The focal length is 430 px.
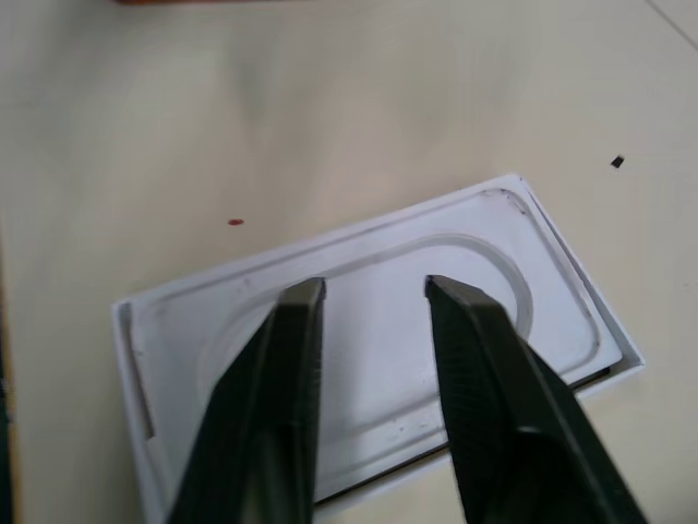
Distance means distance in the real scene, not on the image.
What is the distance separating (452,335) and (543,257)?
10.1 centimetres

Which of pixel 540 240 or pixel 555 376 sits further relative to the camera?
pixel 540 240

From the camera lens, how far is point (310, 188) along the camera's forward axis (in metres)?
0.202

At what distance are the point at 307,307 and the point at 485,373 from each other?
0.031 metres

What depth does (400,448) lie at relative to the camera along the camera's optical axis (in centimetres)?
12.4

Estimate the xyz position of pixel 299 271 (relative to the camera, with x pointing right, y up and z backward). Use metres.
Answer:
(-0.016, -0.004, -0.156)

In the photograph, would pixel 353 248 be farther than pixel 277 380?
Yes

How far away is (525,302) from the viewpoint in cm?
15.5

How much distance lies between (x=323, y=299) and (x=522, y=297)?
9.1 centimetres

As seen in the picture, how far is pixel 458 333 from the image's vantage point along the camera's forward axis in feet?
0.252

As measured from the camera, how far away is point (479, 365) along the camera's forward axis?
0.067m

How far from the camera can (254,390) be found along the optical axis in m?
0.062

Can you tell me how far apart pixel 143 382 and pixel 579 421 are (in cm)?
12.6

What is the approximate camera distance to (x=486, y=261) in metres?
0.160

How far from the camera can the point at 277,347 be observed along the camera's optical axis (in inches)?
2.66

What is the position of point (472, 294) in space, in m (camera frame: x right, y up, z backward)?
(0.025, -0.007, -0.083)

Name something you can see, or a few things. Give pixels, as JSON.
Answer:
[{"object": "plastic insert", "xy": [382, 350]}]
